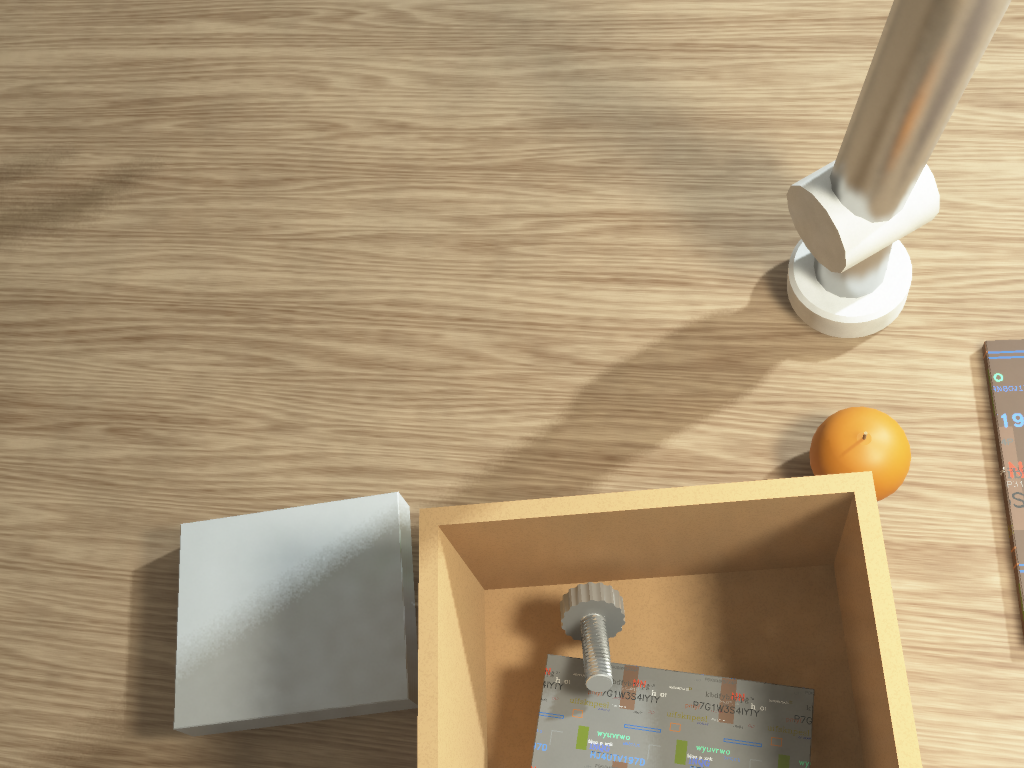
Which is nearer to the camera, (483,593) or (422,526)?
(422,526)

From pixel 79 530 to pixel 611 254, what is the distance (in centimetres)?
53.1

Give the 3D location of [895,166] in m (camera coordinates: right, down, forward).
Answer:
(0.252, -0.143, 0.763)

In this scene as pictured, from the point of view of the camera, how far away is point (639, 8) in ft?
3.82

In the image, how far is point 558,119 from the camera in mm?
1124

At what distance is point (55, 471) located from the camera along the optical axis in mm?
1053

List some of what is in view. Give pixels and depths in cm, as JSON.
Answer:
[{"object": "box", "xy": [296, 616], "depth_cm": 91.5}]

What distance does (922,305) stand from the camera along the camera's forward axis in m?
0.98

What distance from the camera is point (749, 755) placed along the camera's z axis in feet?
2.63

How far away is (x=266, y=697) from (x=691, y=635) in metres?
0.33

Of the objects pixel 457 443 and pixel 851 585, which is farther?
pixel 457 443

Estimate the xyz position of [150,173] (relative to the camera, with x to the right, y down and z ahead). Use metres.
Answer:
(-0.367, -0.214, 1.182)

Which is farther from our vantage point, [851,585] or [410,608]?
[410,608]

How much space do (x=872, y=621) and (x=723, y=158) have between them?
0.50 meters

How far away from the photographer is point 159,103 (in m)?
1.22

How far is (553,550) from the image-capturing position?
84.4cm

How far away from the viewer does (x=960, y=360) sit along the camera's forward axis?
3.124 ft

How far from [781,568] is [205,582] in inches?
18.05
